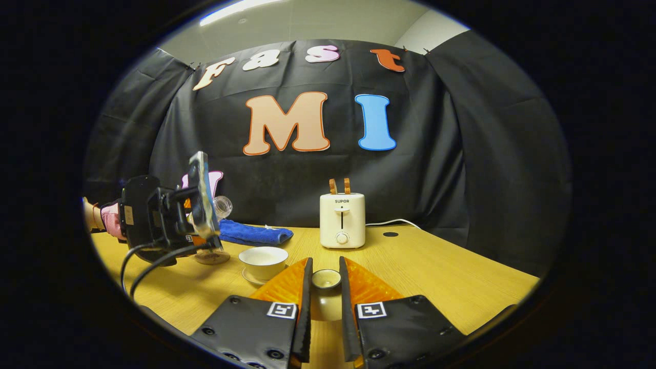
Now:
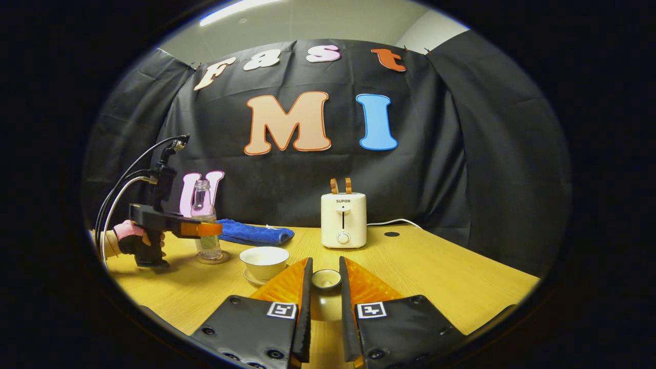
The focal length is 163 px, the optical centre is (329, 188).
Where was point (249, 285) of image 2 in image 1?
[249, 285]
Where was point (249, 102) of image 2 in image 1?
[248, 102]
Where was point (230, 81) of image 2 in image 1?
[230, 81]
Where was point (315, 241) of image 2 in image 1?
[314, 241]
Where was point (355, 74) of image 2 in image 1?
[354, 74]
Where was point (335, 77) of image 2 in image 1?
[334, 77]
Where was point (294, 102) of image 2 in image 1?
[293, 102]
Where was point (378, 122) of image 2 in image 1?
[377, 123]
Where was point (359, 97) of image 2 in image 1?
[357, 97]
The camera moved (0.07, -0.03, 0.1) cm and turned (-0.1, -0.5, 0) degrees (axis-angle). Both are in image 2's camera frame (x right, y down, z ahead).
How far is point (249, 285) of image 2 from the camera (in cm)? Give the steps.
In image 1: (249, 285)
Lens distortion: too large to triangulate
Depth by eye ≈ 21.7 cm
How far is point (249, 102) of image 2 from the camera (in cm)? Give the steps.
In image 1: (248, 102)
Lens distortion: too large to triangulate
Depth by eye ≈ 68.0 cm
